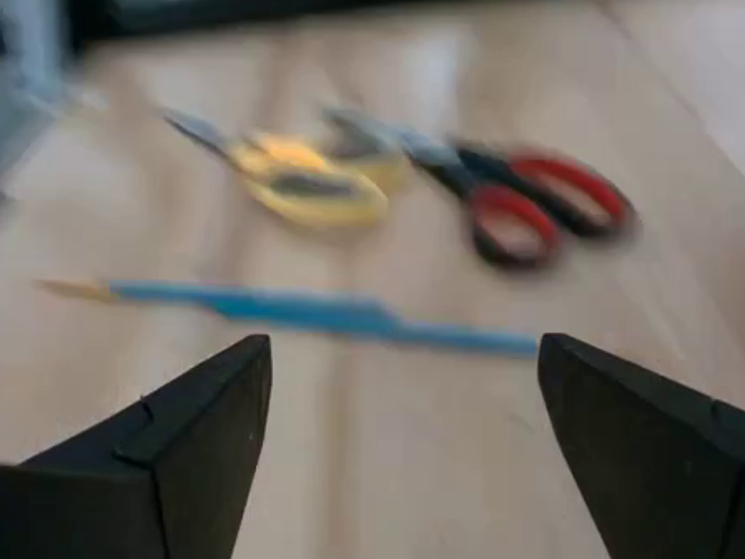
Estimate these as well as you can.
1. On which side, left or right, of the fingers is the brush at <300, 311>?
Hmm, left.
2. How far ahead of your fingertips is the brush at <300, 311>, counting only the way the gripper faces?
Roughly 11.1 centimeters ahead of the tips.
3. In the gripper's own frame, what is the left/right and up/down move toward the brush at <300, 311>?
It's 3.3 centimeters to the left and 4.4 centimeters down.
